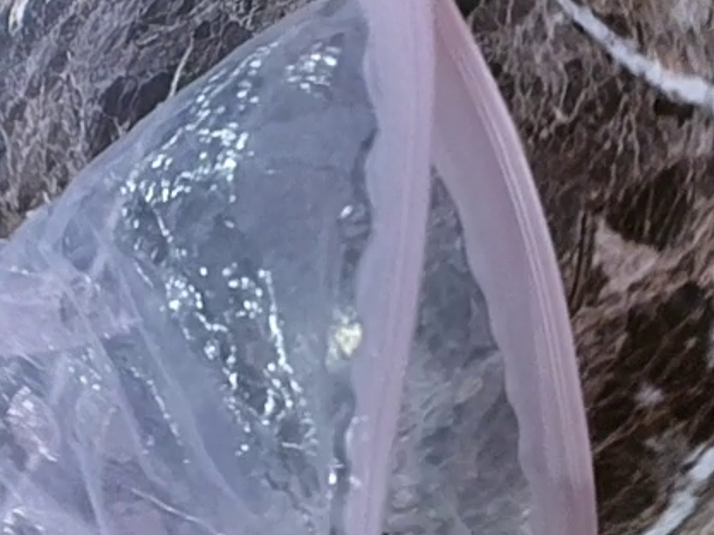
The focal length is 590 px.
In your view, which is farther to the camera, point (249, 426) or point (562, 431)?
point (249, 426)

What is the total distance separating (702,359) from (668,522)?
0.127 feet

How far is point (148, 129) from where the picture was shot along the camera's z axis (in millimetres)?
160

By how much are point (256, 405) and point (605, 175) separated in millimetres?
96

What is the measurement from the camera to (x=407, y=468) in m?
0.123

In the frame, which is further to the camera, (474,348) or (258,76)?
(258,76)

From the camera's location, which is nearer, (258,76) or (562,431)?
(562,431)

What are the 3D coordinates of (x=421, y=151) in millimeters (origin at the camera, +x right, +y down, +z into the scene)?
(13, -24, 120)

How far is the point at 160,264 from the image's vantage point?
0.152m

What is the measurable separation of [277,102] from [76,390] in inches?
4.31

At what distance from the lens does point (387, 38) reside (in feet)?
0.412

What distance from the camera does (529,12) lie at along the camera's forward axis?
0.384ft

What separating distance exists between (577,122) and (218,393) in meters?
0.107

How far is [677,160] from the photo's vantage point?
0.353ft

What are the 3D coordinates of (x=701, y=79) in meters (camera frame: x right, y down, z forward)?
(0.072, -0.038, 0.104)

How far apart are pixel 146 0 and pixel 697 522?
205 mm

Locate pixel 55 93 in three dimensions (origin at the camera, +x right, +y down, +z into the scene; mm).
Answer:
(-104, -60, 179)

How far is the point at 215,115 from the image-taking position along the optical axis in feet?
0.481

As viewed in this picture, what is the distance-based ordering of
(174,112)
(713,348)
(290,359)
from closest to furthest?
(713,348) < (290,359) < (174,112)

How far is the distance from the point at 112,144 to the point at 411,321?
110 mm

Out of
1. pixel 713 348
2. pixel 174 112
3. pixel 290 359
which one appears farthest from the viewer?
pixel 174 112

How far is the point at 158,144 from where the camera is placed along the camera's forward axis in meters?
0.155

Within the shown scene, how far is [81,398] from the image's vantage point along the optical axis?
16.8cm
